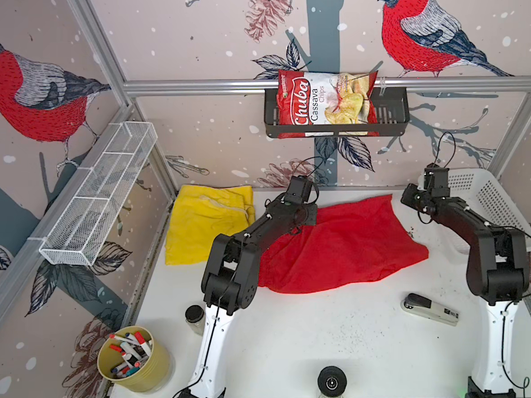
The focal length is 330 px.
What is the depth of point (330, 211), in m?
1.095
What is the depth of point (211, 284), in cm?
62.3
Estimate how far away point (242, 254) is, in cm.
61.5
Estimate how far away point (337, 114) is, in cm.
90.7
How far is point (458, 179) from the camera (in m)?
1.174
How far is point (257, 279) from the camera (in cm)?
65.7
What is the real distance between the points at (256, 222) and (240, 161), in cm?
54.3
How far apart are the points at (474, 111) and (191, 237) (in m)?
1.011
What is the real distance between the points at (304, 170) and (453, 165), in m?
0.558
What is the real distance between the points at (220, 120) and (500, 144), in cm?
96.8
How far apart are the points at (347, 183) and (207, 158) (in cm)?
53.1
